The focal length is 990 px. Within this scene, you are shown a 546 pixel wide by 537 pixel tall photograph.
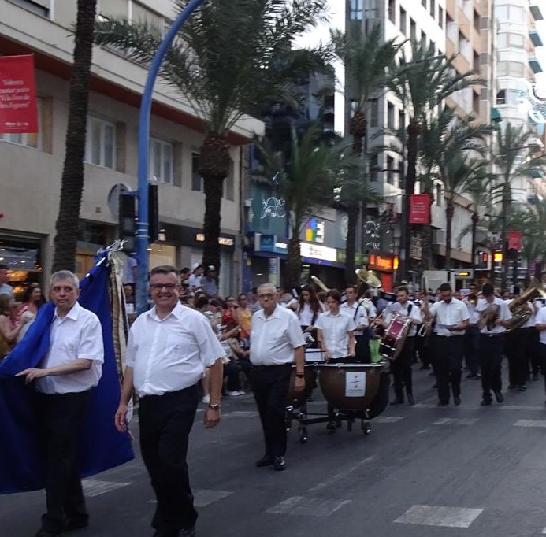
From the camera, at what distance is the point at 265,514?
762 centimetres

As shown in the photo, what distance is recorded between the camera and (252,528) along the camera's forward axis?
712 centimetres

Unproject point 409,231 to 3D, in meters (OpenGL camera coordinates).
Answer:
(5.68, 1.56, -41.42)

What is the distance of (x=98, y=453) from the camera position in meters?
7.20

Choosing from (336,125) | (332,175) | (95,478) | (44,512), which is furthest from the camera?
(336,125)

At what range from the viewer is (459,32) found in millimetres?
73073

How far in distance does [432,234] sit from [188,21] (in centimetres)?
3981

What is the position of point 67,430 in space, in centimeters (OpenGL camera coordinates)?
(-138, -109, -669)

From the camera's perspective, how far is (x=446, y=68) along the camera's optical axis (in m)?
38.6

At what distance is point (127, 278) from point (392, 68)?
1832cm

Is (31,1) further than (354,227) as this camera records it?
No

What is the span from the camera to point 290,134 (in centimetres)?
4157

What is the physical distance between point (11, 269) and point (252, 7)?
26.6 feet

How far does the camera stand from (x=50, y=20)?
73.6 ft

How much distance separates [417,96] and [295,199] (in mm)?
8331

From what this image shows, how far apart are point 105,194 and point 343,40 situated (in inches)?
297

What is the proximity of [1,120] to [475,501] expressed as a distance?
1171cm

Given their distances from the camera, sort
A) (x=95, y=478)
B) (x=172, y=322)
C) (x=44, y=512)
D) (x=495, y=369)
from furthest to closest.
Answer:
(x=495, y=369)
(x=95, y=478)
(x=44, y=512)
(x=172, y=322)

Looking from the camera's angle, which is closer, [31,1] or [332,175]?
[31,1]

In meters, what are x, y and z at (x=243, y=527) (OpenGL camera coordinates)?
(-0.22, -1.86, -7.17)

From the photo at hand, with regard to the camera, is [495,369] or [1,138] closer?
[495,369]

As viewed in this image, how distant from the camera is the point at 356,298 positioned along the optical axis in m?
17.0

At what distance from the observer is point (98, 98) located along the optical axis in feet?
85.9
